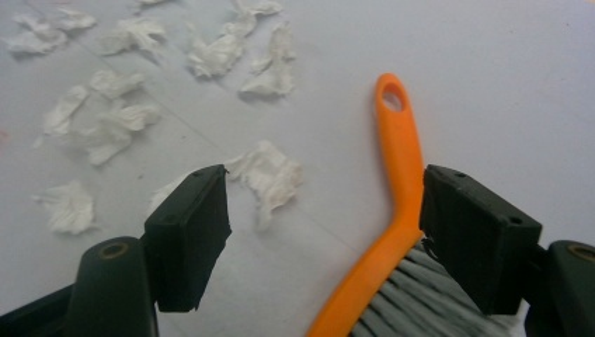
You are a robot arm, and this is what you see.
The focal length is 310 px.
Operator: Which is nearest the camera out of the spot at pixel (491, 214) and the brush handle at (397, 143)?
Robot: spot at pixel (491, 214)
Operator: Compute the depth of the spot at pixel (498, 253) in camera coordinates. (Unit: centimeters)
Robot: 6.8
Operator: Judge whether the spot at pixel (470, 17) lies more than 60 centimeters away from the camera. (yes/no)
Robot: no
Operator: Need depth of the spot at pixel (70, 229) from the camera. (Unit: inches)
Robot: 7.3
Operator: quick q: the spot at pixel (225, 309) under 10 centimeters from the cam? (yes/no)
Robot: no
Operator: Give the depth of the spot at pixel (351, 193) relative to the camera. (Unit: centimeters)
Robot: 19.1
